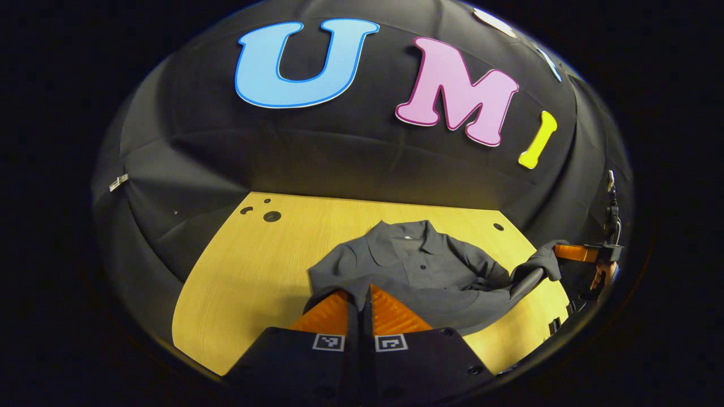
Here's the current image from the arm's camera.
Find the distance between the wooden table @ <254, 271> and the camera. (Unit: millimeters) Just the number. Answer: 310
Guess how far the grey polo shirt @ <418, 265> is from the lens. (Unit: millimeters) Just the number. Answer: 405
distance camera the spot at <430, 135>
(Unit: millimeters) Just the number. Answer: 421
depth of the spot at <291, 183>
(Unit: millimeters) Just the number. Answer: 545
